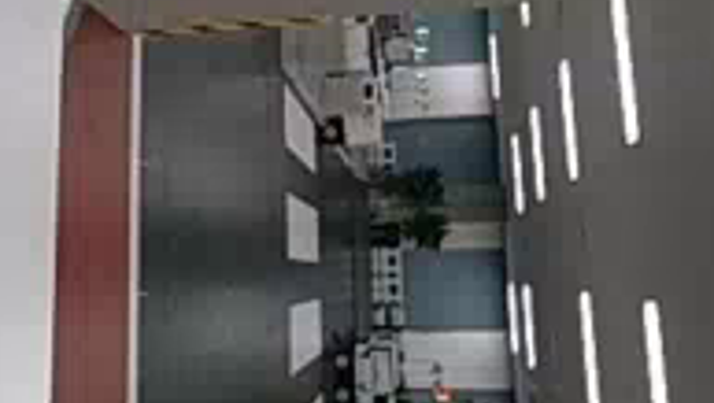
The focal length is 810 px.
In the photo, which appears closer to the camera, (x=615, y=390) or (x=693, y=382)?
(x=693, y=382)

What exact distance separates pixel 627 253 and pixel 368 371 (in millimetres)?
3558

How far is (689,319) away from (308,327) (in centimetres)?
326.2

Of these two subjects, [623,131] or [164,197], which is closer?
[164,197]

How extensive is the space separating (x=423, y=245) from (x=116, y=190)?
39.057 feet

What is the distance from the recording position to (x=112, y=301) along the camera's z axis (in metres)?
2.888

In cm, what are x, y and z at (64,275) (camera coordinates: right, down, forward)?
(-93.7, 24.0, 249.9)

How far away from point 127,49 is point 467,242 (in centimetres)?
1201.2

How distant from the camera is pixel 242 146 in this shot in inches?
198.63

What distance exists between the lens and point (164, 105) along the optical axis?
11.506 feet

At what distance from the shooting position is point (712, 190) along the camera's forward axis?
4898 millimetres

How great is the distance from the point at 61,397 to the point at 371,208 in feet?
39.596

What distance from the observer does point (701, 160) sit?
503.8 centimetres

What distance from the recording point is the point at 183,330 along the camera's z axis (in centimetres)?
373.9

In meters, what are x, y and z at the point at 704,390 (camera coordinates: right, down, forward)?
(2.038, 1.105, 5.303)

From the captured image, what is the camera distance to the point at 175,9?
2.651 m

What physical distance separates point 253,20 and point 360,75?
19.755ft

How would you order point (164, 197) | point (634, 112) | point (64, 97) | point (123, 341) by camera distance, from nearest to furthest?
1. point (64, 97)
2. point (123, 341)
3. point (164, 197)
4. point (634, 112)

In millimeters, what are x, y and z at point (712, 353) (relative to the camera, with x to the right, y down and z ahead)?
(2029, 861, 5149)

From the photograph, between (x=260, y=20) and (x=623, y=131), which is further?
(x=623, y=131)

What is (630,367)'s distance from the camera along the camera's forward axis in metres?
7.073

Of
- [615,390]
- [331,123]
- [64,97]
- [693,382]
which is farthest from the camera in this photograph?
[331,123]

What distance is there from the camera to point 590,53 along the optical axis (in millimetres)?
7693
